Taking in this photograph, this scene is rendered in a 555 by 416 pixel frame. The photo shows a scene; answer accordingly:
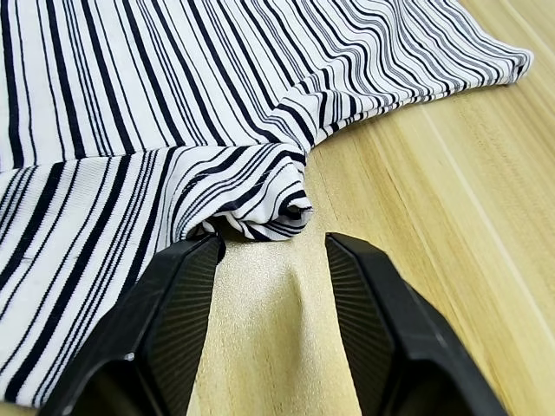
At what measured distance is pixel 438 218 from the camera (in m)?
0.148

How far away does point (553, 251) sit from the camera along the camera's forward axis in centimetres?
15.5

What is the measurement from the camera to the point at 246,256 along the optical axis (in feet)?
0.386

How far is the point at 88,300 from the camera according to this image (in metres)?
0.093

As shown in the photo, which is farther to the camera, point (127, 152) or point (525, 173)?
point (525, 173)

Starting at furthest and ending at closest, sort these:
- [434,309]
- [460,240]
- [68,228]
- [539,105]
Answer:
1. [539,105]
2. [460,240]
3. [68,228]
4. [434,309]

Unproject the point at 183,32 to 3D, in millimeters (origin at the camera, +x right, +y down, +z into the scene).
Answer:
(-56, -116, 160)

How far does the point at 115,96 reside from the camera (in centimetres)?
13.2

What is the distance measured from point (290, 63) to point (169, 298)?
164mm

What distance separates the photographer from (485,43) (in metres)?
0.223

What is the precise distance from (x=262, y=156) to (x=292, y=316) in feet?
0.244

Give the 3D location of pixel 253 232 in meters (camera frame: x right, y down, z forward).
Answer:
(-0.010, 0.004, 0.116)

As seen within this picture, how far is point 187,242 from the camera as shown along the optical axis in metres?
0.088

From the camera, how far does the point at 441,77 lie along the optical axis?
19.3 centimetres

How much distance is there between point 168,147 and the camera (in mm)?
123

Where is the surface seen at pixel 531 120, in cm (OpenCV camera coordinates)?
(19.6, -7.8, 19.9)

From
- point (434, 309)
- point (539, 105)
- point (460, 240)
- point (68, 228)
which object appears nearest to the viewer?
point (434, 309)

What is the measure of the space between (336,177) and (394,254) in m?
0.051

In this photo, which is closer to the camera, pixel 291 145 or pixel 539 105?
pixel 291 145

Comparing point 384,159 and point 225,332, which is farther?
point 384,159

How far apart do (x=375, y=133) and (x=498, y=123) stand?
0.337ft

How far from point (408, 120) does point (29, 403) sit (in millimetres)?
225

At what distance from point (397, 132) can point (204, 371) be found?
0.169 m
